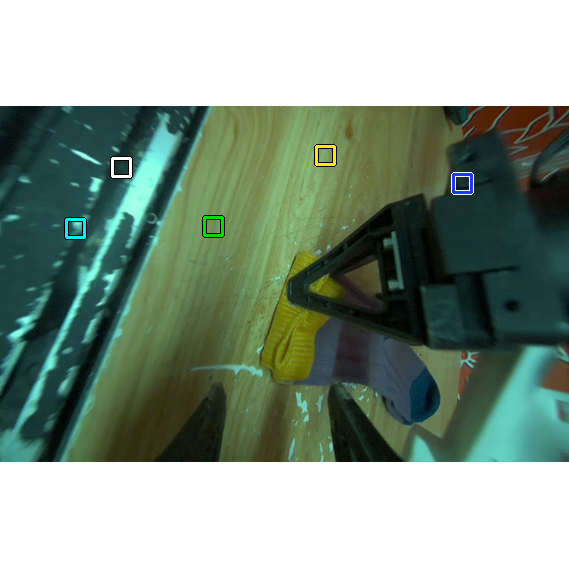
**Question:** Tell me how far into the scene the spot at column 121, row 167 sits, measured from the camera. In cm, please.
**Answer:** 9.3 cm

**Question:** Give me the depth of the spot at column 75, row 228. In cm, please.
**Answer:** 8.4 cm

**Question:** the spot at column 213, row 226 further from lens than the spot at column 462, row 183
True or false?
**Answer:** True

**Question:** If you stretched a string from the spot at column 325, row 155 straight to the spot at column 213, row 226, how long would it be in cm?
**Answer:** 12.5 cm

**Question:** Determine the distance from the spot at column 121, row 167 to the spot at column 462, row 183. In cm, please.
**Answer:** 14.1 cm

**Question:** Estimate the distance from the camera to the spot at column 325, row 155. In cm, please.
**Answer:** 17.8 cm

